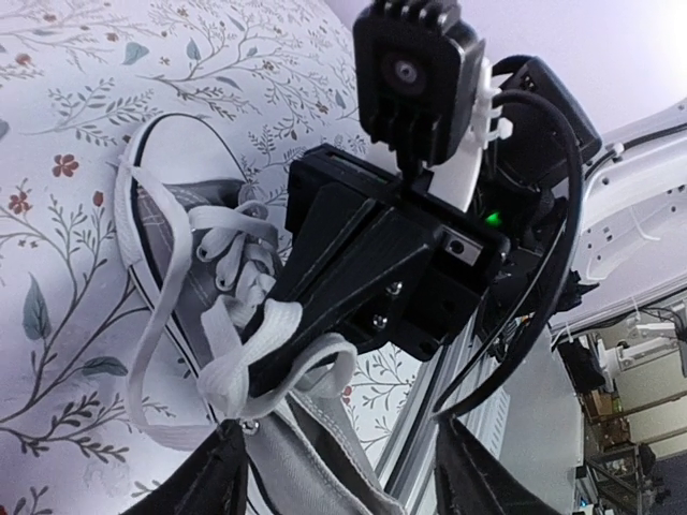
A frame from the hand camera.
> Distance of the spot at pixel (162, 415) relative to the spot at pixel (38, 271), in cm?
Around 9.4 centimeters.
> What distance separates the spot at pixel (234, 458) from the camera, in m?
Around 0.071 meters.
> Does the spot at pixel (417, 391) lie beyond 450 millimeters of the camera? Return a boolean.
False
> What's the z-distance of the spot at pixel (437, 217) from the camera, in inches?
Around 5.8 inches.
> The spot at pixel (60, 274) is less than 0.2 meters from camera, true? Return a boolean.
True
